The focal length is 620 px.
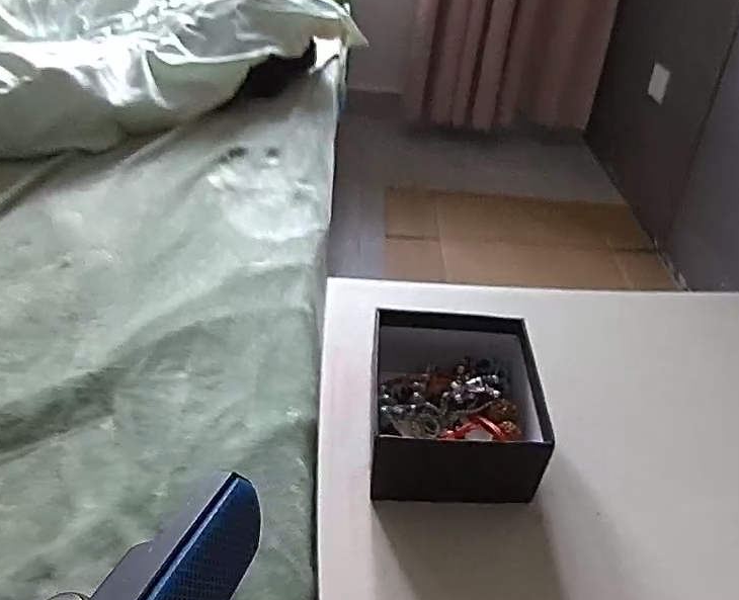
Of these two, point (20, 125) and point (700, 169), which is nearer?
point (20, 125)

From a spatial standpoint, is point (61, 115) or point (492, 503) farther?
point (61, 115)

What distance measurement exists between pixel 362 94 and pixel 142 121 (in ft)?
4.138

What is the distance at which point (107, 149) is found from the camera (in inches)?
28.12

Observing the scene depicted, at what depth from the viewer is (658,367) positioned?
46.2cm

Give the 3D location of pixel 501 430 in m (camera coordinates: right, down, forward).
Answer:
(0.078, 0.079, 0.364)

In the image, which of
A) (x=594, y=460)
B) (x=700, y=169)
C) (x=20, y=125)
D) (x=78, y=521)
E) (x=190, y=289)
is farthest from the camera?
(x=700, y=169)

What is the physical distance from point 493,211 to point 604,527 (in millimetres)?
1251

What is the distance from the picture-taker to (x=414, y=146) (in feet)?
5.928

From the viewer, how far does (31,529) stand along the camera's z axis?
322 millimetres

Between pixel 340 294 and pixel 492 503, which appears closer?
pixel 492 503

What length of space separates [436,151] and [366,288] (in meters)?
1.352

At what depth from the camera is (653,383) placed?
0.446 meters

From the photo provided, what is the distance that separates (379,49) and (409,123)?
266mm

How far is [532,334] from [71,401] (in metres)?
0.359

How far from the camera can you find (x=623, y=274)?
133.3cm

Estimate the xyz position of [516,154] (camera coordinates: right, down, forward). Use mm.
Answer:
(440, -447, 1830)

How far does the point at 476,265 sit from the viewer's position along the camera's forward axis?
134.0cm

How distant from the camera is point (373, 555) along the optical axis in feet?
1.080

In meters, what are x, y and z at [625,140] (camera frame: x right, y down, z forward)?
(0.708, -0.458, 1.613)

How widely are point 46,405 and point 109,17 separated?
3.148ft

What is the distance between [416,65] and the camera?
171.7cm

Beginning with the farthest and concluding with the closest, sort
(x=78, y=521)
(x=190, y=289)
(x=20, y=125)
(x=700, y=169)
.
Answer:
(x=700, y=169) > (x=20, y=125) > (x=190, y=289) > (x=78, y=521)
